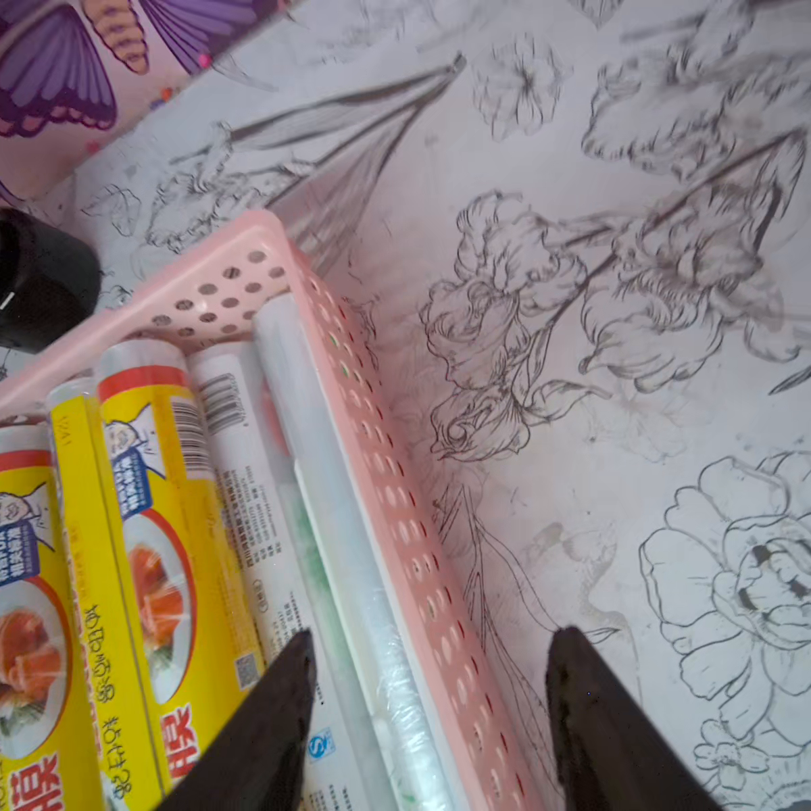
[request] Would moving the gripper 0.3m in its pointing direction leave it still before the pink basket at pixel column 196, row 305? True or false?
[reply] False.
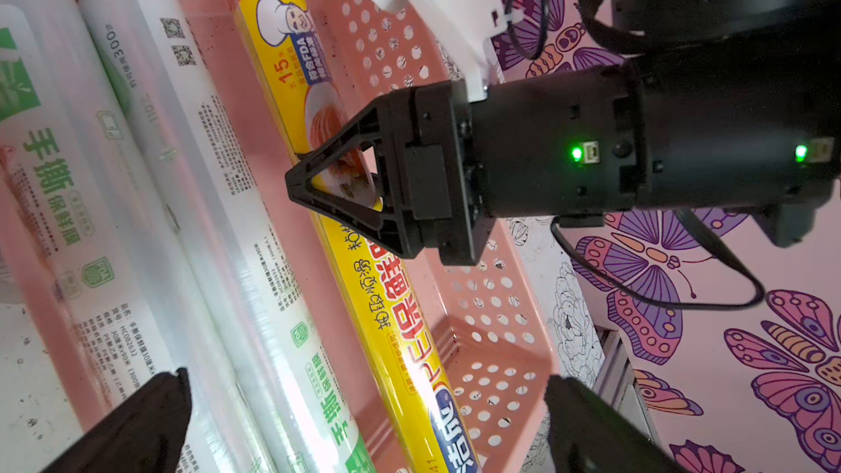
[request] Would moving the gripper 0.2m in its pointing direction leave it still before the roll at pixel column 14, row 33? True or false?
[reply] False.
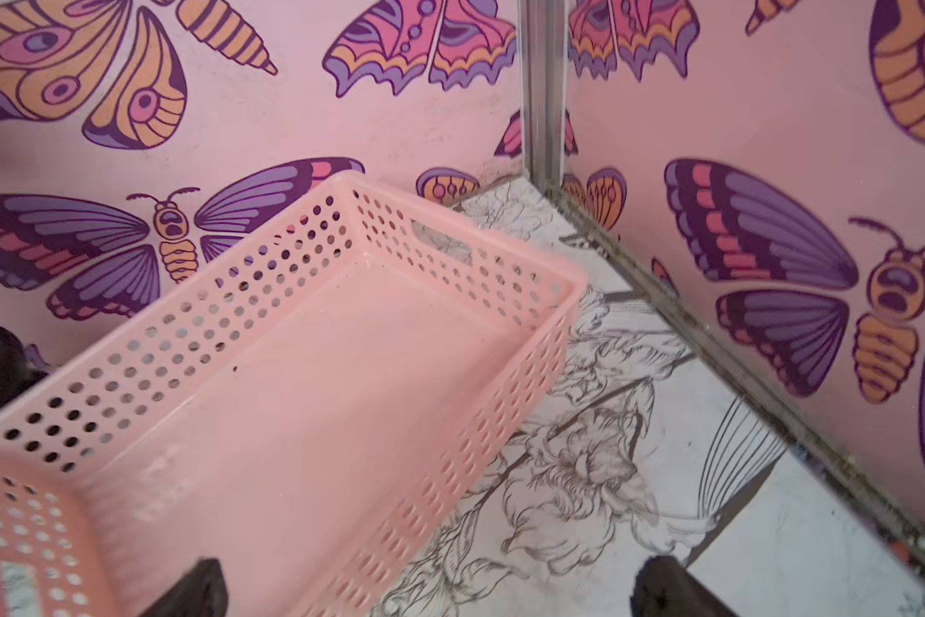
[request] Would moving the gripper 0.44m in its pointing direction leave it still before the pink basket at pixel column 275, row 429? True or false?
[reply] False.
